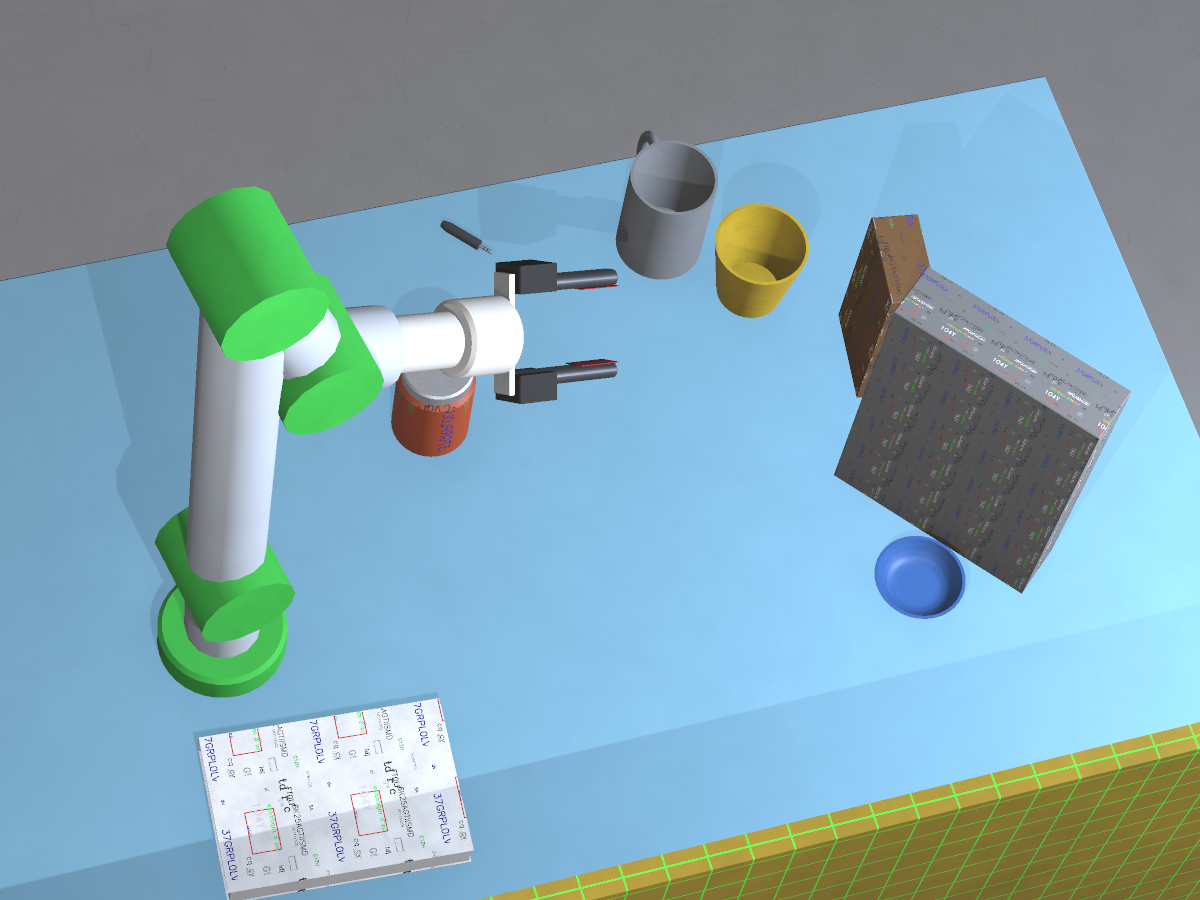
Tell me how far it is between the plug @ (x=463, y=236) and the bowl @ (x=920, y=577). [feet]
About 1.8 ft.
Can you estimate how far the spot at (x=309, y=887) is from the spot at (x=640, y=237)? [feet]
About 2.3 ft.
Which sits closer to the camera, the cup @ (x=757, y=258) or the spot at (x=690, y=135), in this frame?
The cup @ (x=757, y=258).
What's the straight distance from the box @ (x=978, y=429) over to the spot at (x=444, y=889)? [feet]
About 2.0 ft.
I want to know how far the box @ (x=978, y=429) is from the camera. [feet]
About 9.8 ft.
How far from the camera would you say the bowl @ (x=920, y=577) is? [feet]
About 10.3 ft.
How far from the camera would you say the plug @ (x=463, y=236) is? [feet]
About 10.7 ft.
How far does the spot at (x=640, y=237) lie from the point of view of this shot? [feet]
About 10.5 ft.
